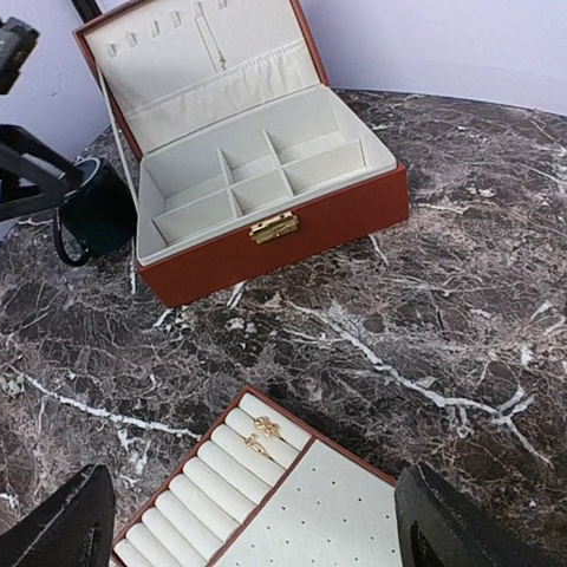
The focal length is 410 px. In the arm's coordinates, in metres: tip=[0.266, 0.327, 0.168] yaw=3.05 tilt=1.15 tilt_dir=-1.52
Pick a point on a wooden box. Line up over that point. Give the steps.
Wooden box: at (245, 85)
Where the gripper would land: (329, 526)
Offset right in the picture ≈ -0.033 m
Offset up in the picture ≈ 0.410 m
Picture right, in the arm's axes = (cos(yaw), sin(yaw)) = (cos(3.05), sin(3.05)) = (-0.996, 0.091)
Picture up, in the arm's axes = (-sin(yaw), cos(yaw)) = (-0.091, -0.996)
Move = offset right × picture right + offset up × picture up = -0.033 × (-0.996, 0.091) + 0.410 × (-0.091, -0.996) = (-0.004, -0.411) m
Target = tip + move = (0.266, 0.327) + (-0.004, -0.411) = (0.262, -0.084) m
Distance to move = √((-0.004)² + (-0.411)²) = 0.411 m
Lined up before the move (within 0.02 m)? 0.411 ≥ 0.02, so no
